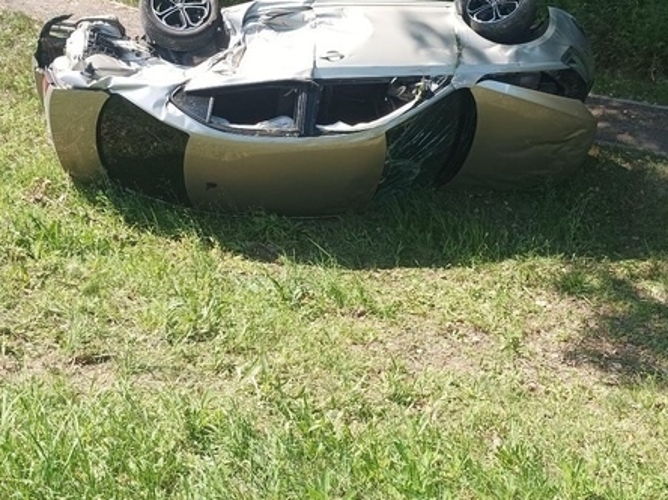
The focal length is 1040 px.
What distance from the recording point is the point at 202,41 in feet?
26.1

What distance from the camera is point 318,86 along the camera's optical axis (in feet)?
22.9

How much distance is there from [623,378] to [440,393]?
3.59ft

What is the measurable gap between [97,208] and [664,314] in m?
3.96

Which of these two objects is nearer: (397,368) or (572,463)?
(572,463)

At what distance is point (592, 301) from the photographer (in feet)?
22.0

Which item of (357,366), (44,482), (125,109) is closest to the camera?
(44,482)

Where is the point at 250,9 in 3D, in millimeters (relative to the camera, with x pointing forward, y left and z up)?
(8213, 663, 1906)

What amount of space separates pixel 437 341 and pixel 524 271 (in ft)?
3.63

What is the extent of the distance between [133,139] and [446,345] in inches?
106

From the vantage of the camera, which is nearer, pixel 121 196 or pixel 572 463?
pixel 572 463

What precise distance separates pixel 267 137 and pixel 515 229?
1956mm

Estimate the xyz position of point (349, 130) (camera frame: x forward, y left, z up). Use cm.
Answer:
(698, -11, 81)

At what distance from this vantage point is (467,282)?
270 inches

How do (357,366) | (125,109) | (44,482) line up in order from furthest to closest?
(125,109)
(357,366)
(44,482)

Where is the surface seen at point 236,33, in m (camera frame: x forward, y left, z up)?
(7.85, 0.74, 1.64)

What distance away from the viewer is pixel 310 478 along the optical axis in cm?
463

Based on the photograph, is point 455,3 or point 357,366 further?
point 455,3

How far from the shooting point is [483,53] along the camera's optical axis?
7340 mm

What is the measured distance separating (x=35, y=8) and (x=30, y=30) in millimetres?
1299

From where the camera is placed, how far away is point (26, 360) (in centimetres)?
570

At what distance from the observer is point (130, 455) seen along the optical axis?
4680 millimetres

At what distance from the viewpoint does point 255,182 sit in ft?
23.6
